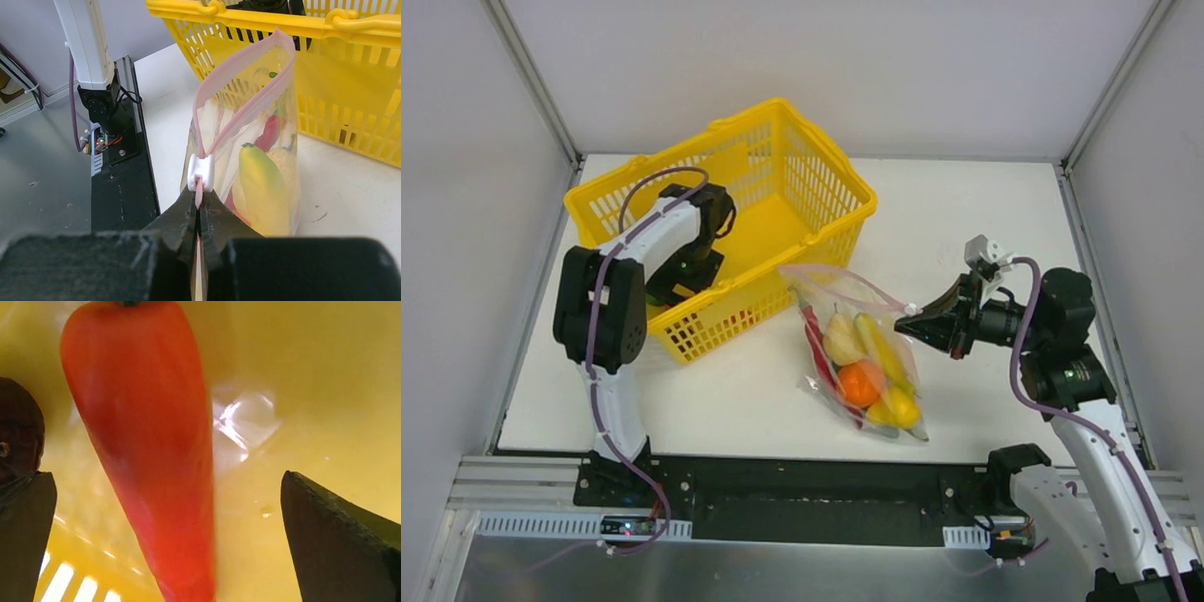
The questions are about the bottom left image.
Let me know the depth of the orange carrot at (146, 415). -> 133 mm
From the camera, how far is the surface at (262, 481)? -> 189 mm
From this vantage point, how far off is the surface at (25, 423)? -> 158 mm
How much distance separates the camera from the surface at (11, 403)? -> 154 mm
Please report the distance between the lens and the surface at (299, 482). -> 132 mm
